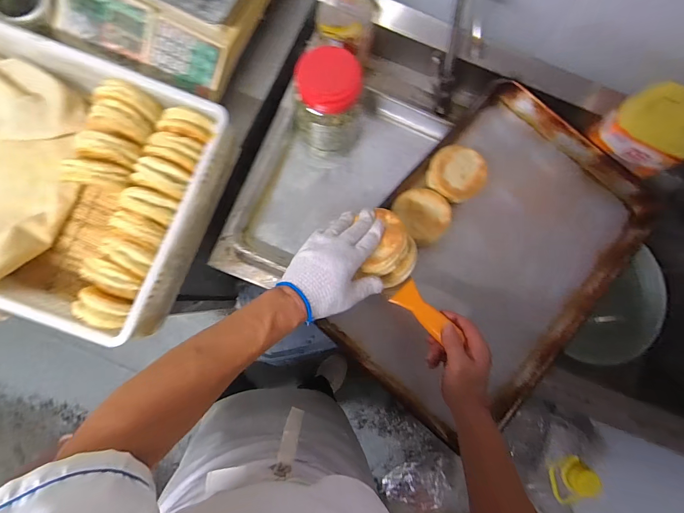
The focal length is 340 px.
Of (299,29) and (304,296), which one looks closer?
(304,296)

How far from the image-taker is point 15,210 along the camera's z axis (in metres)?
0.620

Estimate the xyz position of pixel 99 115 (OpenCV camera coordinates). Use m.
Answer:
(-0.395, -0.230, 0.550)

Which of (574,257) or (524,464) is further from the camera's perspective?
(524,464)

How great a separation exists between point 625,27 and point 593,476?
1.205 m

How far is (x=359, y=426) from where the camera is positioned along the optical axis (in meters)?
1.447

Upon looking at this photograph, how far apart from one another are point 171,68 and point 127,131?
0.555ft

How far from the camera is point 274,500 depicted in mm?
347

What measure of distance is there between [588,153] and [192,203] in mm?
740

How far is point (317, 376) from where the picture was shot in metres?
1.392

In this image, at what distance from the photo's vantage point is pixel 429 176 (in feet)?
2.115

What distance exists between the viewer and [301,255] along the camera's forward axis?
1.562 ft

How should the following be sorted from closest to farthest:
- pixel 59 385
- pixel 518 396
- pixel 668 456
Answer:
pixel 518 396 < pixel 668 456 < pixel 59 385

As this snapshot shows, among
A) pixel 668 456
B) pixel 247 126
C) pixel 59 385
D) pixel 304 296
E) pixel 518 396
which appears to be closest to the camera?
pixel 304 296

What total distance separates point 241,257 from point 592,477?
1.247 m

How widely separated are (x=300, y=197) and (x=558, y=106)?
0.548m

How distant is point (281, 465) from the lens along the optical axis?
1.510 feet

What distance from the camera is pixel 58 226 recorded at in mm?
613

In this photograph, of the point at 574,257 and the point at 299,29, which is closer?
the point at 574,257

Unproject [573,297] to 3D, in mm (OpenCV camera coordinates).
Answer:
(440, 77, 640)

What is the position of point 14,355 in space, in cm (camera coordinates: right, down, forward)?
(-133.2, 40.0, 136.9)

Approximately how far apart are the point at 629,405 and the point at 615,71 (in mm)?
734

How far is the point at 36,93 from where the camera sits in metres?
0.633
